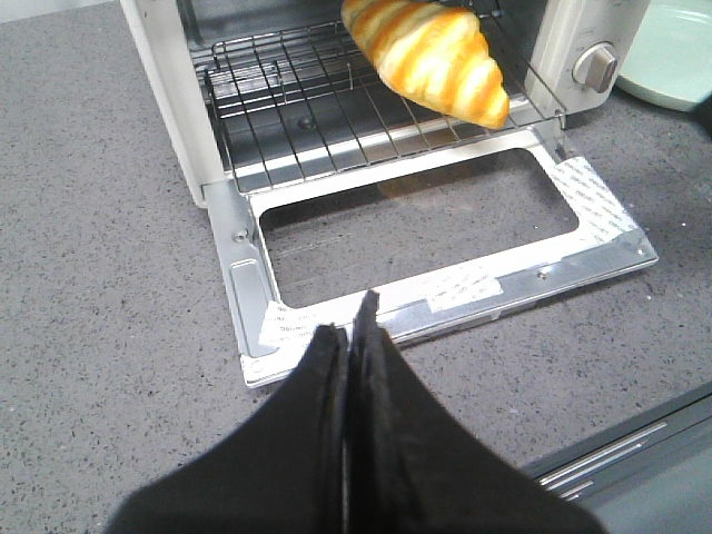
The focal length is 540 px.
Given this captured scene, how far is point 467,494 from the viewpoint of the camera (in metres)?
0.06

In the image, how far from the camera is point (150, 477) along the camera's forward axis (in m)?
0.33

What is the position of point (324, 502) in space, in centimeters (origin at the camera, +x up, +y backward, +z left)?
(-2.9, -6.2, 0.4)

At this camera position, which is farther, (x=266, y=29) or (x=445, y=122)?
(x=266, y=29)

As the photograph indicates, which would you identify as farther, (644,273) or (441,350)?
(644,273)

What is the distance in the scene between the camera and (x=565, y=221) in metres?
0.43

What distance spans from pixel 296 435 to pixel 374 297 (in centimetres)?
7.2

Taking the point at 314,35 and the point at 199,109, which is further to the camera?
the point at 314,35

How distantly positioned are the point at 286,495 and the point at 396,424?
0.078 feet

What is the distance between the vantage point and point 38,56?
588 mm

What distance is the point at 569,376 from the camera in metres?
0.36

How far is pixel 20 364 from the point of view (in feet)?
1.21

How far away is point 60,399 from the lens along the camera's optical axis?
35.3 cm

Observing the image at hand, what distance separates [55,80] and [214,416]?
411 mm

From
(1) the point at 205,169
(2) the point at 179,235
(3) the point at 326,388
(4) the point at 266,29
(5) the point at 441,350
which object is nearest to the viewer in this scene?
(3) the point at 326,388

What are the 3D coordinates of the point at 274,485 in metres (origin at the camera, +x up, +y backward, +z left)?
(-0.027, -0.060, 0.009)

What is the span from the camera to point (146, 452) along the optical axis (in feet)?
1.09

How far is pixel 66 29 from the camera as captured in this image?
2.029ft

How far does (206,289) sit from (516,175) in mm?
273

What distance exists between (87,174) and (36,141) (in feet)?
0.24

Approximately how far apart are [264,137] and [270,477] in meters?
0.40

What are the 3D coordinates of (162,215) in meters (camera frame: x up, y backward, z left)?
(0.022, -0.447, 0.158)

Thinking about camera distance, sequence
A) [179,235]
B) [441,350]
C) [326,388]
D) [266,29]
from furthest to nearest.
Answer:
[266,29]
[179,235]
[441,350]
[326,388]
